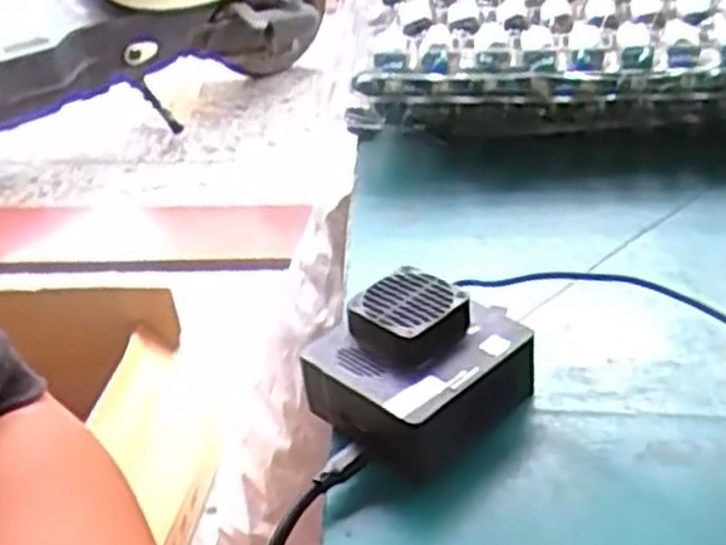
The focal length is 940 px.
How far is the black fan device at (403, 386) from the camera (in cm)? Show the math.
Endpoints: (498, 307), (360, 451)
Actual size ~ 8.5 cm
Size in pixels = sqrt((498 - 360)**2 + (451 - 307)**2) = 199 px
Distance = focal length * actual size / size in pixels = 940 * 8.5 / 199 = 40.2 cm
